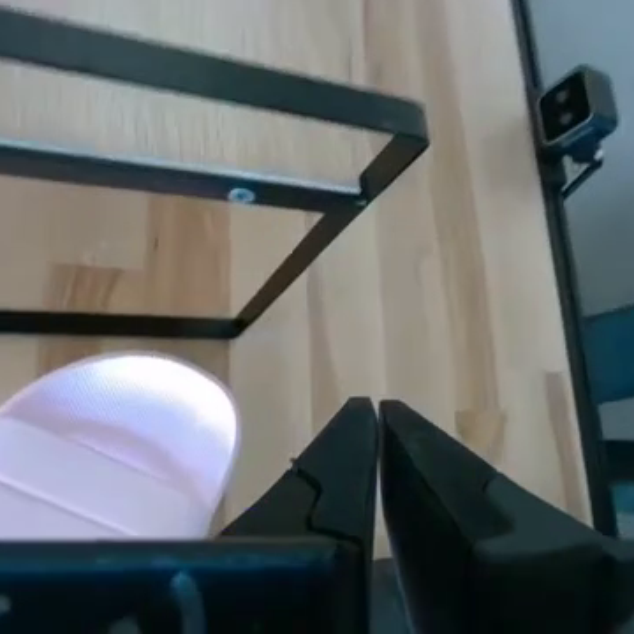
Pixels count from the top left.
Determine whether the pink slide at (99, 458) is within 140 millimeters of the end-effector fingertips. Nope
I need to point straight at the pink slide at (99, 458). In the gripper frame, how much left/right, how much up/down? Left: 108 millimeters, down: 84 millimeters
